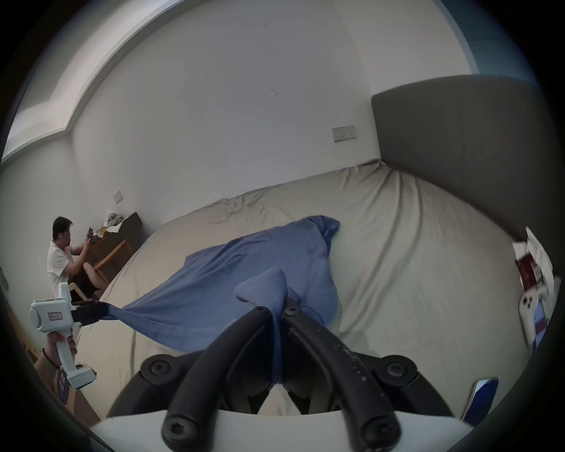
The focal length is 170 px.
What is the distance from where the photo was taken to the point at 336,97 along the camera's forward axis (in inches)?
34.35

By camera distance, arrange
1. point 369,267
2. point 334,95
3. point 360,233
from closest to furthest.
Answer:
1. point 369,267
2. point 360,233
3. point 334,95

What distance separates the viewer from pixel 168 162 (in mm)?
1074

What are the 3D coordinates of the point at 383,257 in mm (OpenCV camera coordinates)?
(256, 79, 371)

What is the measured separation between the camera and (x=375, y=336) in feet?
0.746

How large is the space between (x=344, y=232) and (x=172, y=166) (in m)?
1.325

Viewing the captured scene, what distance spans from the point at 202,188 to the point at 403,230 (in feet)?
4.278

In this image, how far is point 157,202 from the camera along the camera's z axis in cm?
124.1

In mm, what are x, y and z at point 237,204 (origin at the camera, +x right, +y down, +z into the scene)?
(-297, -145, 1063)

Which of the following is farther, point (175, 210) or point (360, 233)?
point (175, 210)

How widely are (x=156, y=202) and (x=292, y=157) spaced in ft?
4.150

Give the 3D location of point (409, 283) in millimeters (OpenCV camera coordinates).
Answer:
(278, 125, 285)

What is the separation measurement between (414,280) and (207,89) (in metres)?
1.449

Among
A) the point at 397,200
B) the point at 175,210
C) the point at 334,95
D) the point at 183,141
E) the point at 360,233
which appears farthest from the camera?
the point at 175,210

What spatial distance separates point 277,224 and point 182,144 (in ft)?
3.298

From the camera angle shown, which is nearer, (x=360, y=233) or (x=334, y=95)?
(x=360, y=233)

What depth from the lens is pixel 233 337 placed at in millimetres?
62

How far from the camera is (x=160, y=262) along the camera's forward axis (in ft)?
2.303

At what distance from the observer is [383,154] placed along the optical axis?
0.966 meters

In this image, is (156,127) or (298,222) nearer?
(298,222)

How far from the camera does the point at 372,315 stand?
26.3cm

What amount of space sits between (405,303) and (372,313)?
0.241 ft

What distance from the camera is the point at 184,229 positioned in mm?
1008
